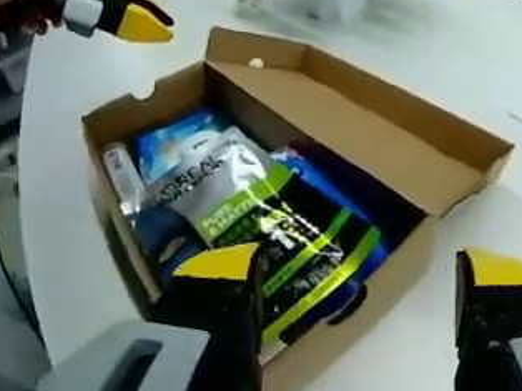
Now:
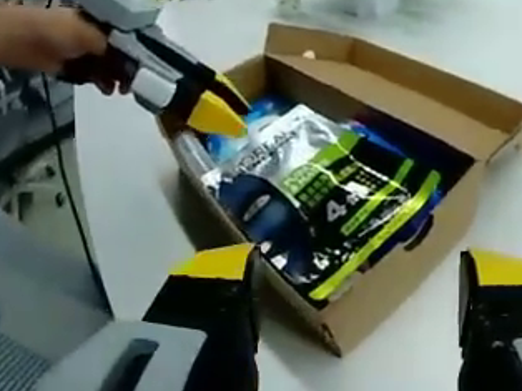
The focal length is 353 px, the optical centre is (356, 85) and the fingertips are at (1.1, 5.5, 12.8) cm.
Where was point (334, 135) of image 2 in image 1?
[264, 169]
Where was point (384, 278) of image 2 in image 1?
[306, 350]
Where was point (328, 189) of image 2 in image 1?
[251, 236]
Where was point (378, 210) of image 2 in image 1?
[304, 269]
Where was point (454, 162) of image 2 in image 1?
[402, 213]
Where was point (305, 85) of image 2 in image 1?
[244, 101]
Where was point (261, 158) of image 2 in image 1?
[184, 189]
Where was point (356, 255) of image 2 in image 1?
[274, 323]
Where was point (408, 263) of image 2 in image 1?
[333, 335]
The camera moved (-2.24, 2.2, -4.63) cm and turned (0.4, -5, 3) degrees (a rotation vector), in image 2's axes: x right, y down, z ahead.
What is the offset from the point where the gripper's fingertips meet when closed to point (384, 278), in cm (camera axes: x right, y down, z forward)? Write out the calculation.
Same point in image 1: (306, 350)
Lens distortion: too large to triangulate
Depth by eye ≈ 18.4 cm
Right of the camera ≈ 1.7 cm
Down from the camera ≈ 11.3 cm
From the fingertips = (right, down, depth) - fingertips = (1.7, 11.3, 18.4) - (1.1, 5.5, 12.8) = (0.6, 5.8, 5.6) cm
Would closing now pinch that exact spot? no
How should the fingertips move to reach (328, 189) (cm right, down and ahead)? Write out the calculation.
Same point in image 1: (251, 236)
Lens distortion: too large to triangulate
Depth by eye ≈ 24.1 cm
Right of the camera ≈ -2.0 cm
Down from the camera ≈ 7.4 cm
From the fingertips = (right, down, depth) - fingertips = (-2.0, 7.4, 24.1) - (1.1, 5.5, 12.8) = (-3.1, 1.9, 11.3) cm
Would closing now pinch that exact spot? no
